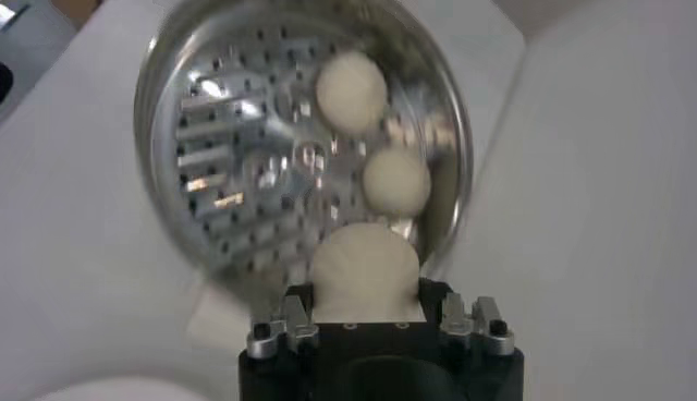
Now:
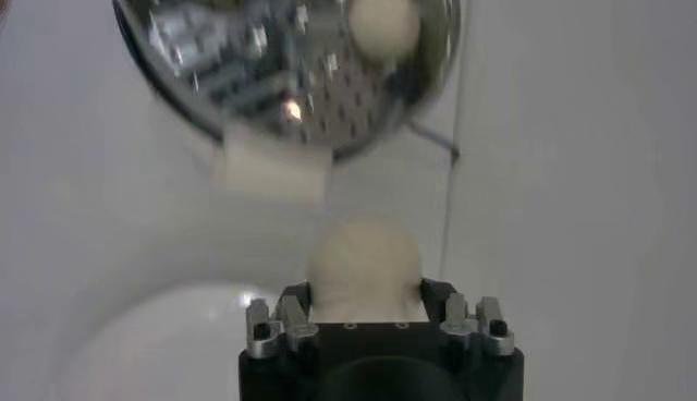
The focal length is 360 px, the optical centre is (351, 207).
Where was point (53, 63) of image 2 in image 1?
[78, 123]
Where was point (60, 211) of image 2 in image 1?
[26, 267]
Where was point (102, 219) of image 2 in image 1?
[66, 284]
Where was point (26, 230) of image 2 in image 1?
out of view
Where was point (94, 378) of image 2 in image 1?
out of view
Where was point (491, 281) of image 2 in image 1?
out of view
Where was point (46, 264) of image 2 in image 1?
out of view
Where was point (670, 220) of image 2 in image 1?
out of view
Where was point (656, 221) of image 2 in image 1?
out of view
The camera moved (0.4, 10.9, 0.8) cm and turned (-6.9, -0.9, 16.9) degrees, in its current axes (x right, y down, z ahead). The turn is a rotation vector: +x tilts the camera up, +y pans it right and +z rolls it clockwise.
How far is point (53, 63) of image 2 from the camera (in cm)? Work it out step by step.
Match in image 1: (78, 123)
Lens distortion: small
Corrected for the turn = (78, 123) rotated by (6.9, 0.9, -16.9) degrees = (62, 162)
Parallax in y = 162 − 63 = 99 px
Pixels from centre = 162 − 207 = -45 px
Depth = (focal length × move down − pixels from centre × move ahead) ÷ parallax = (360 × 10.9 − (-45) × 0.8) ÷ 99 = (3924 − (-36)) ÷ 99 = 3960 ÷ 99 = 40.0 cm
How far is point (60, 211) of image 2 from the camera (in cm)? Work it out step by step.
Match in image 1: (26, 267)
Lens distortion: small
Corrected for the turn = (26, 267) rotated by (6.9, 0.9, -16.9) degrees = (69, 310)
Parallax in y = 310 − 211 = 99 px
Pixels from centre = 310 − 207 = 103 px
Depth = (focal length × move down − pixels from centre × move ahead) ÷ parallax = (360 × 10.9 − 103 × 0.8) ÷ 99 = (3924 − 82.4) ÷ 99 = 3841.6 ÷ 99 = 38.8 cm
